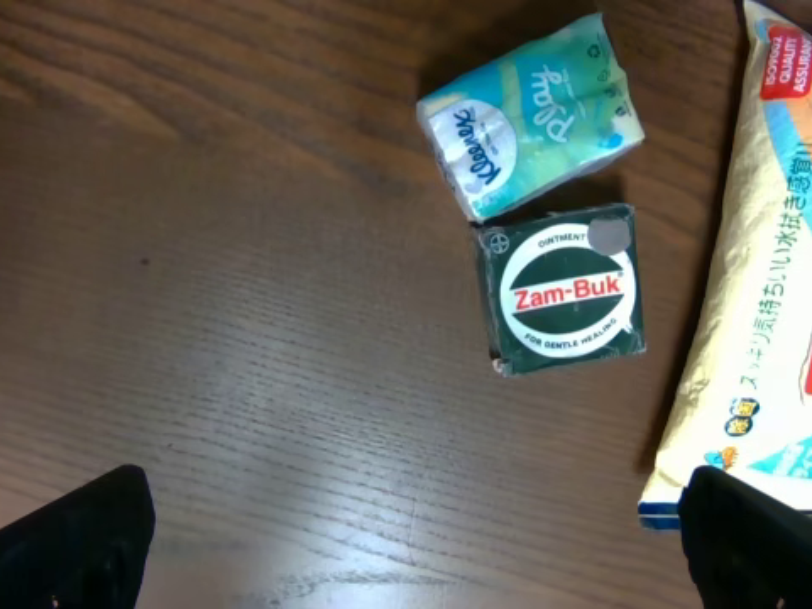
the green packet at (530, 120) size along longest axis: 3.0 in
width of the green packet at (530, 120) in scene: 2.0 in
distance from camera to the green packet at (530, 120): 8.0 in
